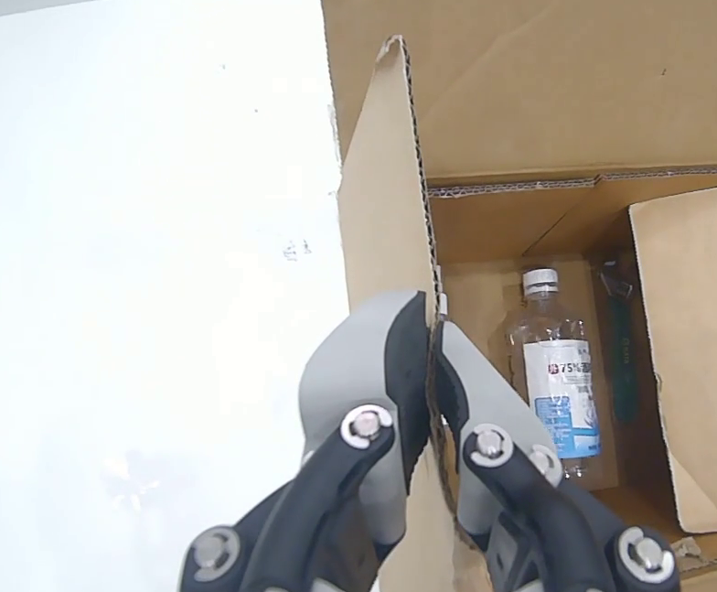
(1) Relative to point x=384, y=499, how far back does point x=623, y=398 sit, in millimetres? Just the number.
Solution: 236
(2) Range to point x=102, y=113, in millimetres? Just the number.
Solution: 433
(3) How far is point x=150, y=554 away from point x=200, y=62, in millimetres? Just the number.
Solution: 431
